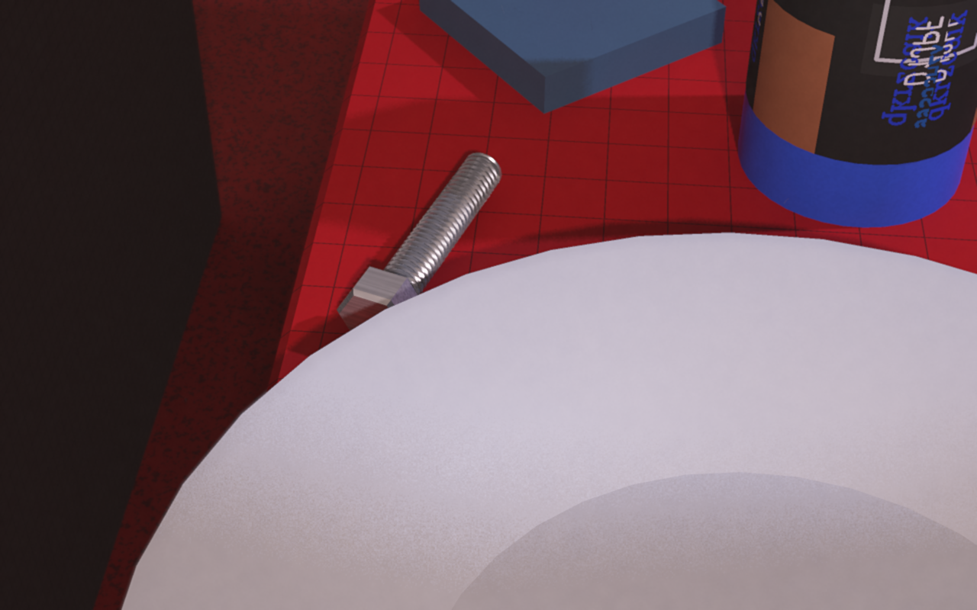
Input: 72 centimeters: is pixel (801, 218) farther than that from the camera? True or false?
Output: false
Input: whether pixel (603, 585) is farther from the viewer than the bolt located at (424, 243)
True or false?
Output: false
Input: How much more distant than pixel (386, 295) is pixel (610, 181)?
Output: 4.4 centimeters more distance.
